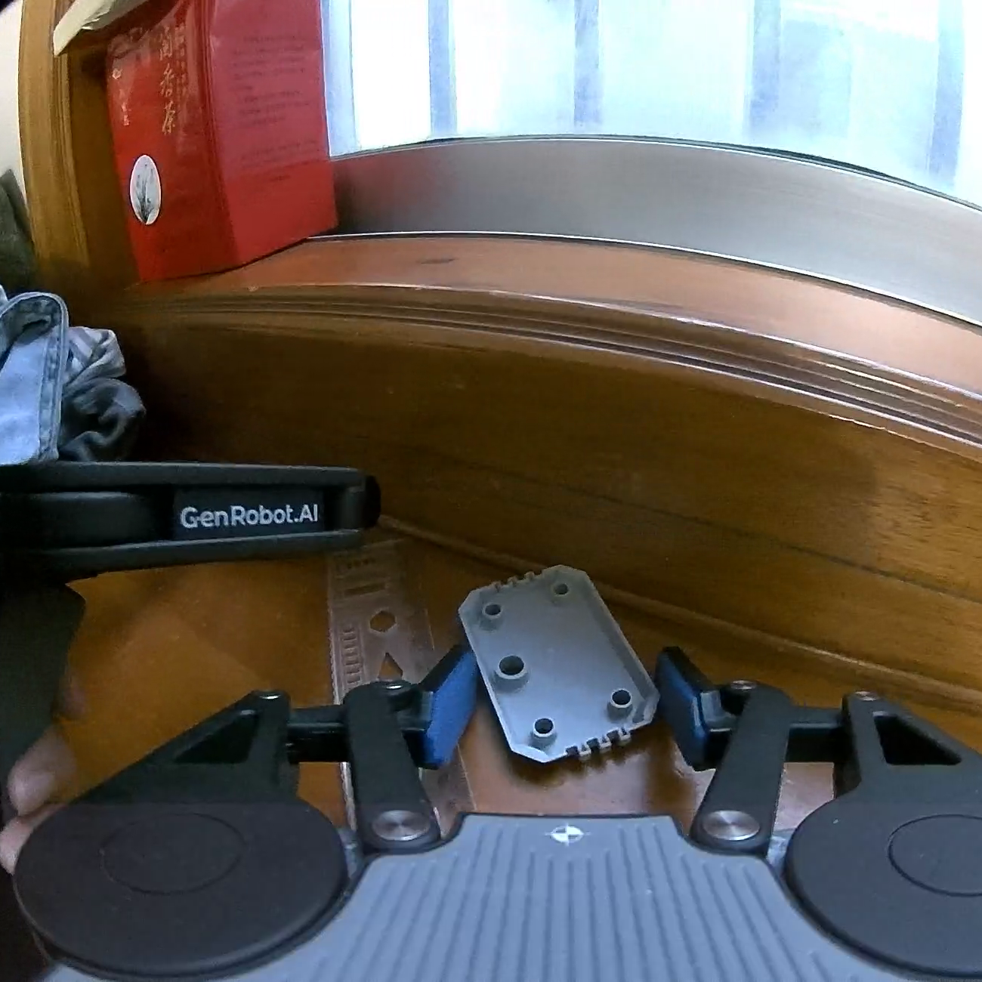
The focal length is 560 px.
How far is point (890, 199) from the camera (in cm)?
18.5
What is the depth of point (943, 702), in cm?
15.7
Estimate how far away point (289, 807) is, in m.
0.06
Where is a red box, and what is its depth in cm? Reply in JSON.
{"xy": [182, 171], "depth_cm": 20.0}
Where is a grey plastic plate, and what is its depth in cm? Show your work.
Position in the image: (568, 687)
Opposite edges: (488, 691), (624, 637)
Apparent size = √((624 - 488)² + (691 - 637)²) = 146 px
Real size ≈ 3.9 cm
Distance from the camera = focal length · real size / apparent size = 560 · 3.9 / 146 = 15.0 cm
